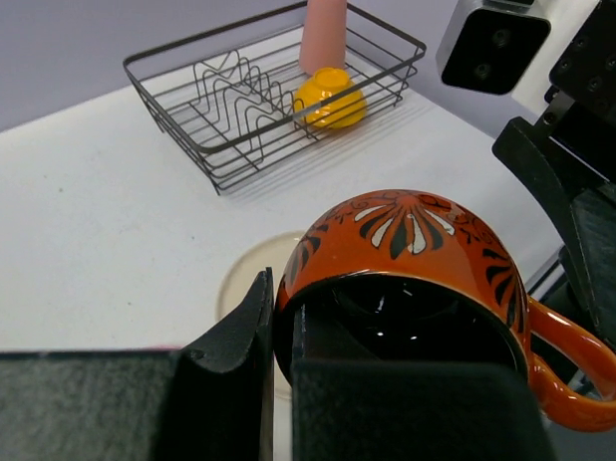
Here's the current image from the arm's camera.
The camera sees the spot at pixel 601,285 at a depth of 5 in.
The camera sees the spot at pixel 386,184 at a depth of 23 in.
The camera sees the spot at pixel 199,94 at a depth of 27 in.
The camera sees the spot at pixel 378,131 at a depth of 26 in.
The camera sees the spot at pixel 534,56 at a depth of 7 in.
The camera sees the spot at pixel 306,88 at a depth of 24 in.
